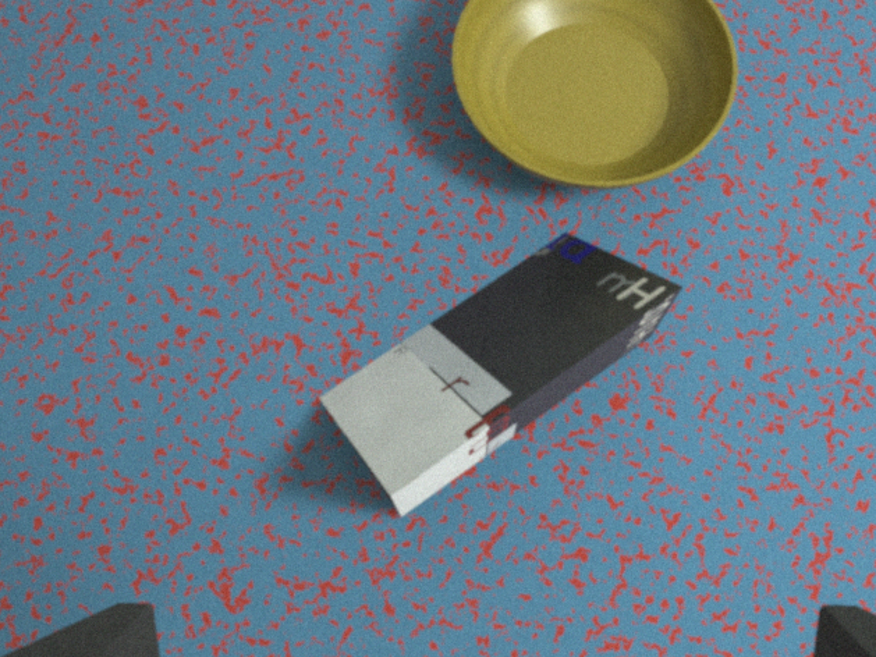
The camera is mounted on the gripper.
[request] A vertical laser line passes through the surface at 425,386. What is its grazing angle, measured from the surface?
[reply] about 46°
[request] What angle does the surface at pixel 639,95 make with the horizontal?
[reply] about 0°
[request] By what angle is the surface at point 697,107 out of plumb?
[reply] about 48°
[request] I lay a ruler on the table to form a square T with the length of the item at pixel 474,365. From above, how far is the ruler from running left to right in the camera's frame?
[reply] about 59°
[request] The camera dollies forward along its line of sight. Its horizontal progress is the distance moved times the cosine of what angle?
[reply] about 71°
